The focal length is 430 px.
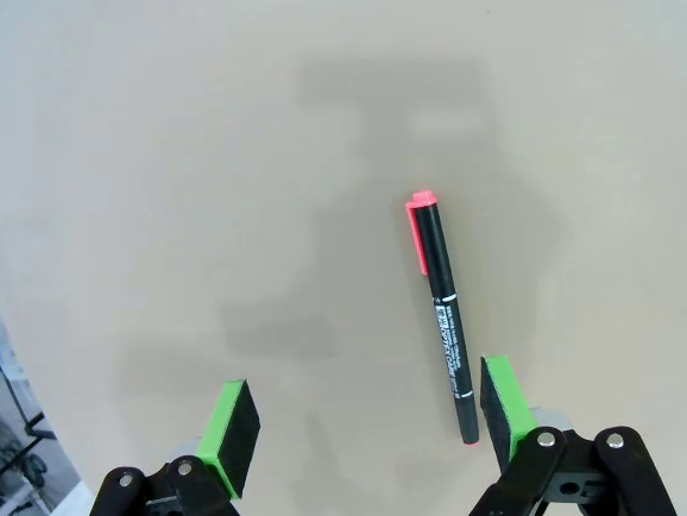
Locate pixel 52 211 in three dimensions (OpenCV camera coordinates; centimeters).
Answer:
(-17.4, -2.8, 21.6)

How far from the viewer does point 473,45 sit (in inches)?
6.56

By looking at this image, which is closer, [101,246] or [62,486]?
[101,246]

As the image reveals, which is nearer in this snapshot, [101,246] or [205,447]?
[205,447]

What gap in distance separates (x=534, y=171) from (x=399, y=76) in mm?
73

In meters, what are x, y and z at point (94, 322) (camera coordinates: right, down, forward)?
(-0.152, 0.039, 0.231)

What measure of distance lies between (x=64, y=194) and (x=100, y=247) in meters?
0.040

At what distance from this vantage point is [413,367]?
20.8 centimetres

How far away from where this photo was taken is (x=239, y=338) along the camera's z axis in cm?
21.7

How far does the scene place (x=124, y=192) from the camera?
206 mm

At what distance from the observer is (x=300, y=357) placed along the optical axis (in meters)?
0.215

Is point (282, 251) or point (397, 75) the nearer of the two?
point (397, 75)

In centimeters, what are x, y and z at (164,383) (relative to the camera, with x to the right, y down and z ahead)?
(-10.6, 7.4, 23.3)

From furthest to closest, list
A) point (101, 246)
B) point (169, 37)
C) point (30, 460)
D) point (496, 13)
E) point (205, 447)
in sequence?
point (30, 460)
point (101, 246)
point (169, 37)
point (496, 13)
point (205, 447)

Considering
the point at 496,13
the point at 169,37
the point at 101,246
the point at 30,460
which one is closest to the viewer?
the point at 496,13

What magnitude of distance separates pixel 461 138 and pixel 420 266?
61mm

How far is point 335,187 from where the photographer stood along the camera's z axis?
0.191m

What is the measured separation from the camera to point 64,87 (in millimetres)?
197

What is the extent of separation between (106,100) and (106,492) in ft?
0.628

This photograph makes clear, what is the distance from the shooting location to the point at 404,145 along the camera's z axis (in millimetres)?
182

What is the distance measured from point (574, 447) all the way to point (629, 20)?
0.616ft

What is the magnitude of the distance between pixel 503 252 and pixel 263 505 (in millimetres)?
217

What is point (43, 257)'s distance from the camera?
8.88 inches
